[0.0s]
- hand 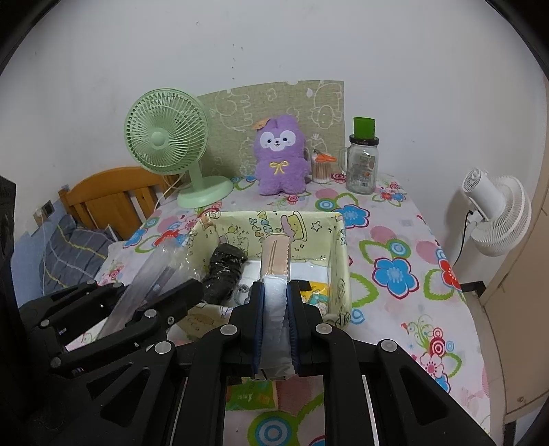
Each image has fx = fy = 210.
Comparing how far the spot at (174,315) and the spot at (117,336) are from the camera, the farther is the spot at (174,315).
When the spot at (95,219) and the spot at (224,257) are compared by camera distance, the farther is the spot at (95,219).
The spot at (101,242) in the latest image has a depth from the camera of 76.1 cm.
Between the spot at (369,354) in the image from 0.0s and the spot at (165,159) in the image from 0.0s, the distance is 49.8 cm.
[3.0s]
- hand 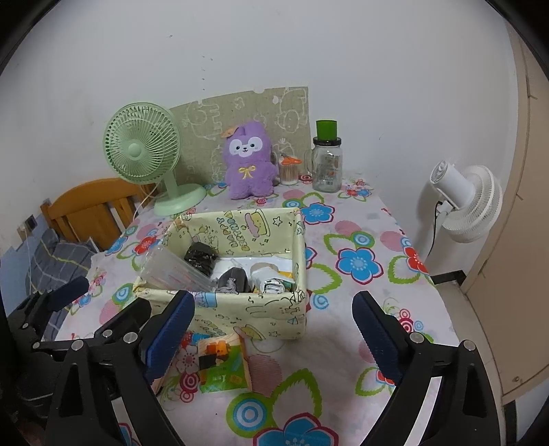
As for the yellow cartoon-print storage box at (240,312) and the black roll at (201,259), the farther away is the black roll.
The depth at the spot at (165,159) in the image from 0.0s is 41.4 cm.
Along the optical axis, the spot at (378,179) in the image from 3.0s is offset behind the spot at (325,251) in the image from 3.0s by 29.2 cm.
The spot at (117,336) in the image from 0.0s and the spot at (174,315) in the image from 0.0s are 3.8 cm apart.
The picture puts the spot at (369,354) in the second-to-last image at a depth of 6.6 cm.
